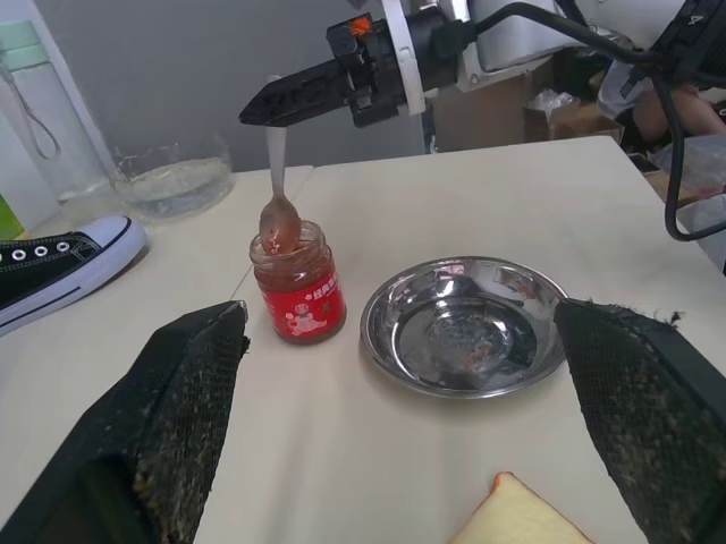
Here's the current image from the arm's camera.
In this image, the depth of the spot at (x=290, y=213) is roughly 30.3 cm.
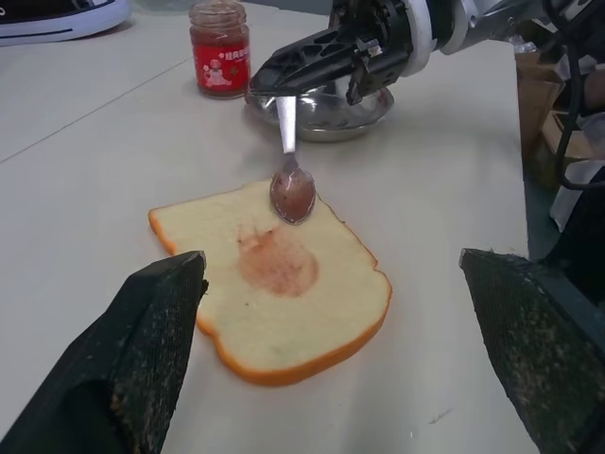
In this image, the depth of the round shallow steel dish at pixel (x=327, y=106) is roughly 35.6 cm.
